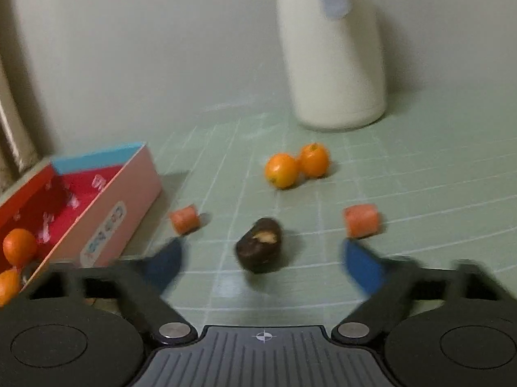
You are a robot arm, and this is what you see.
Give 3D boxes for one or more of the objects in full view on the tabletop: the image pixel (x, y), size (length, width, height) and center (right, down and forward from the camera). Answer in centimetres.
- dark brown mushroom: [259, 250], [3.2, 2.1, 2.7], [0.2, 3.8, 20.2] cm

